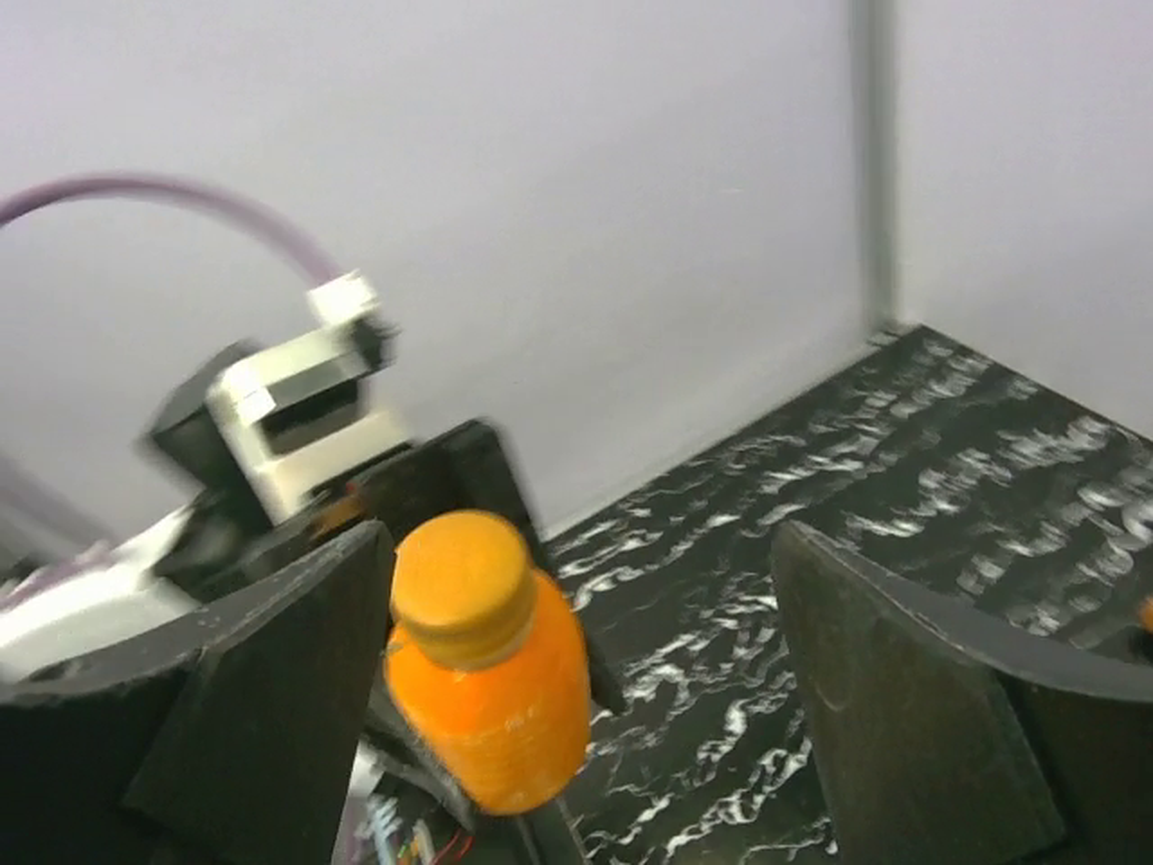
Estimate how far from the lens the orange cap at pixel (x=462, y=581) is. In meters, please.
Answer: 0.188
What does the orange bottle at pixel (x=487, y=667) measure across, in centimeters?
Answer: 5.8
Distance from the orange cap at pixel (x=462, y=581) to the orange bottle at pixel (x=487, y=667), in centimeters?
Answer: 2.8
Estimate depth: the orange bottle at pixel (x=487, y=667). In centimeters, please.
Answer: 19.7
